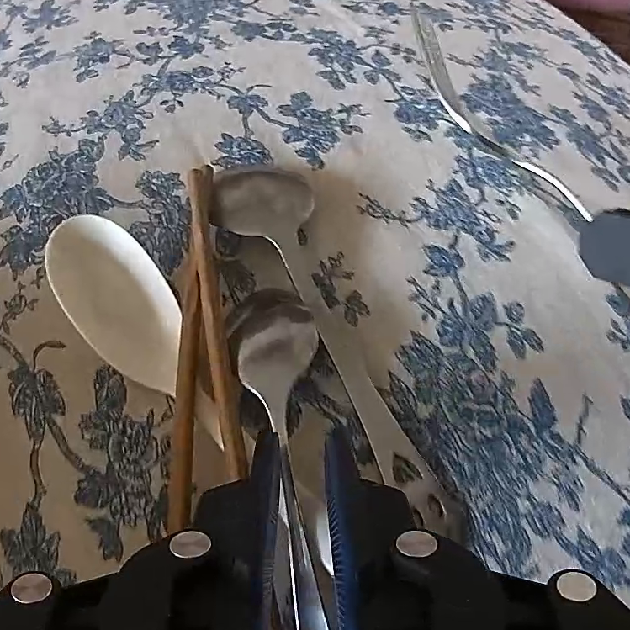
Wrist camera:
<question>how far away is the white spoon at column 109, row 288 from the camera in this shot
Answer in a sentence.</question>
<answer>The white spoon at column 109, row 288 is at a depth of 15.3 cm.</answer>
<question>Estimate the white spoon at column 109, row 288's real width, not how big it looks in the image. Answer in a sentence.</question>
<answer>Side to side, the width of the white spoon at column 109, row 288 is about 3.1 cm.</answer>
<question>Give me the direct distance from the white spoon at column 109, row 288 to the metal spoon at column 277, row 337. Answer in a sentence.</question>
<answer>The direct distance between the white spoon at column 109, row 288 and the metal spoon at column 277, row 337 works out to 5.5 cm.</answer>
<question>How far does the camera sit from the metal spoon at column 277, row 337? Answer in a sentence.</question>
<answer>The metal spoon at column 277, row 337 has a depth from the camera of 15.7 cm.</answer>
